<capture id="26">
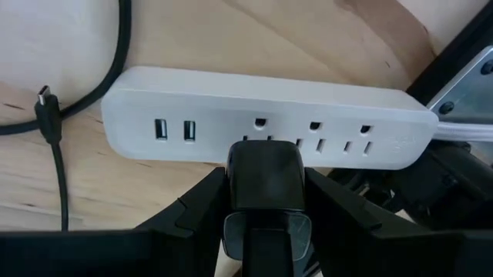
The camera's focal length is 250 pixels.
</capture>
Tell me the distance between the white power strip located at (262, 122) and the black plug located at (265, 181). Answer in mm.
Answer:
46 mm
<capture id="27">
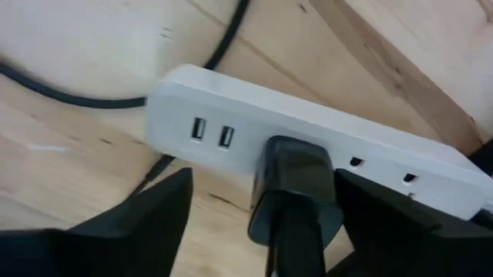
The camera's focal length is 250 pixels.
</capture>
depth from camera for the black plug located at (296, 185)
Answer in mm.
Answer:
85 mm
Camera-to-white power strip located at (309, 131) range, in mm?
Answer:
113 mm
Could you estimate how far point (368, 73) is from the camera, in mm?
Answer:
149 mm
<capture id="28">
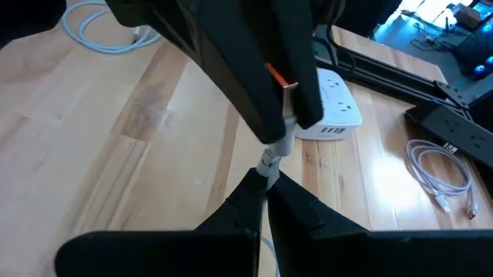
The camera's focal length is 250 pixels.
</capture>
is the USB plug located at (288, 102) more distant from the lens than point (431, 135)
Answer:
no
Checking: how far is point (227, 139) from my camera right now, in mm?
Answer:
314 mm
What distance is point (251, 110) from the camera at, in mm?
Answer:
72 mm
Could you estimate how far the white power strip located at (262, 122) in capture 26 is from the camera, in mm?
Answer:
128 mm
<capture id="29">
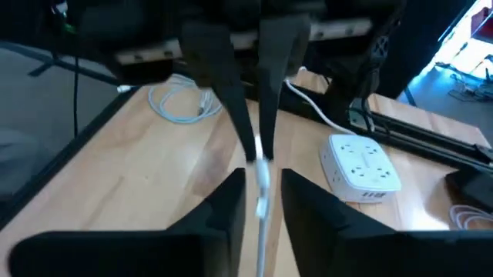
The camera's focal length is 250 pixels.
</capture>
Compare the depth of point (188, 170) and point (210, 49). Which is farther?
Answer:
point (188, 170)
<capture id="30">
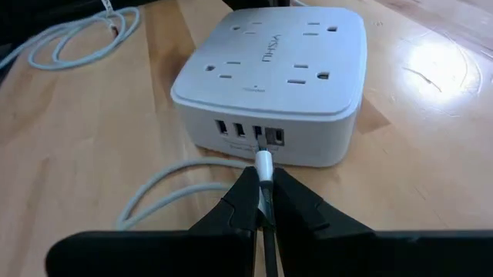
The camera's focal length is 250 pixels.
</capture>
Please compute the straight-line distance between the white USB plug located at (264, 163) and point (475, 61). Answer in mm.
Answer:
180 mm
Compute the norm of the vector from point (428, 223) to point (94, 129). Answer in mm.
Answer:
215 mm
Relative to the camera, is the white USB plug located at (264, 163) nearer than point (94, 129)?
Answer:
yes
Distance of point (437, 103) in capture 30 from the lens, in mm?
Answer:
154 mm
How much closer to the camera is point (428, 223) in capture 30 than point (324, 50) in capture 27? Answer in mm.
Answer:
32 mm
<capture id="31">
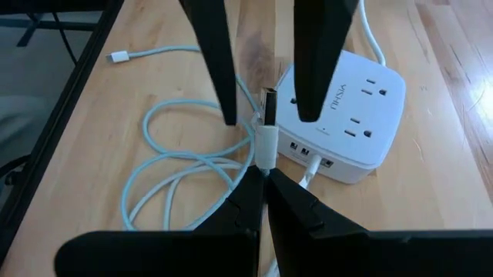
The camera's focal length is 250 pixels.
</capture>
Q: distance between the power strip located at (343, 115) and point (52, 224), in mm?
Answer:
249 mm
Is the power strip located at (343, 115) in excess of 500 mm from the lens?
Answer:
no
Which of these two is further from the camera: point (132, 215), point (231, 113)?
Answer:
point (132, 215)
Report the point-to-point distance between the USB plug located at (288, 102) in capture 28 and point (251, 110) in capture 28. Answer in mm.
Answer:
11 mm
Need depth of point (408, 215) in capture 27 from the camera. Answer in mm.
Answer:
66 mm
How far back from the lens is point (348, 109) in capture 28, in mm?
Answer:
351 mm
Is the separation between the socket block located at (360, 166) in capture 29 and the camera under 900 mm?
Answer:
yes
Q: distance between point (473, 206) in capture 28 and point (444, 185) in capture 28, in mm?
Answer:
47 mm
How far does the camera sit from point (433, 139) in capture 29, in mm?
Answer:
516 mm
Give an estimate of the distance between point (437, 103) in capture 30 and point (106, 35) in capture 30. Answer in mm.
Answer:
330 mm
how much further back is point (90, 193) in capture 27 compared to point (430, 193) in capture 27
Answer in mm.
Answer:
59 mm
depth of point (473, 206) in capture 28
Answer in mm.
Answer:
372 mm
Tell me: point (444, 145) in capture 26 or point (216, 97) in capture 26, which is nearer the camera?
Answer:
point (216, 97) in capture 26
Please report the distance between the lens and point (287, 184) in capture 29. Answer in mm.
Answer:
92 mm
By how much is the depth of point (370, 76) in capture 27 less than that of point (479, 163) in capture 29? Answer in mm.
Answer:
342 mm
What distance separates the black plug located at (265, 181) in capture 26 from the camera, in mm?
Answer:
88 mm
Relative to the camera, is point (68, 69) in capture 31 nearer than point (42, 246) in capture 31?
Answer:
no
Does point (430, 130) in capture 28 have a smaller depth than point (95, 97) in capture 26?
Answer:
no
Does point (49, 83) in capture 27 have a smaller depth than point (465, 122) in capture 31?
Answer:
yes
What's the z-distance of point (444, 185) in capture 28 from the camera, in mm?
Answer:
381 mm
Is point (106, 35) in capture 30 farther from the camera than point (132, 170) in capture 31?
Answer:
yes
